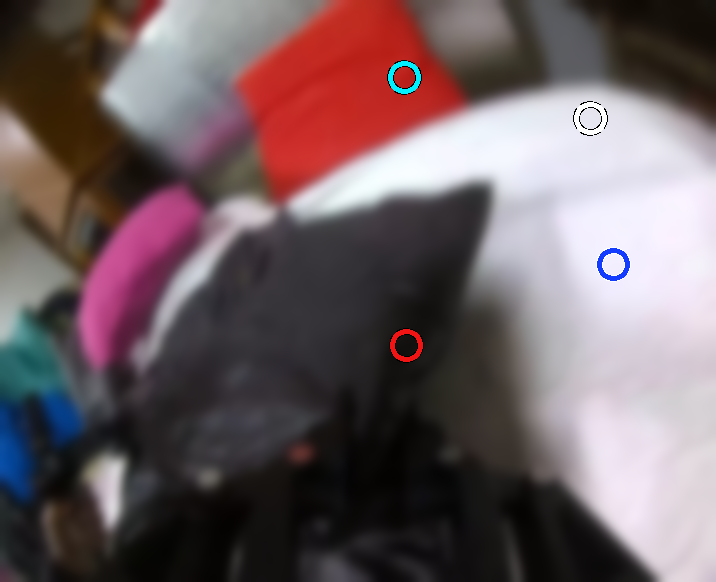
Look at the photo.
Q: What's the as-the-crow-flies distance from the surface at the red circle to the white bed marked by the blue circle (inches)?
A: about 4.8 in
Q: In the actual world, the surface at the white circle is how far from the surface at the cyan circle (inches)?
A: about 11.5 in
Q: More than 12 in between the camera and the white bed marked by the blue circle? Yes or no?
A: no
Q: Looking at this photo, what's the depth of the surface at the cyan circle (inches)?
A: about 14.9 in
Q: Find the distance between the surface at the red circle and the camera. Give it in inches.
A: about 5.4 in
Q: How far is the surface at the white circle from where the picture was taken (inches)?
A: about 7.4 in
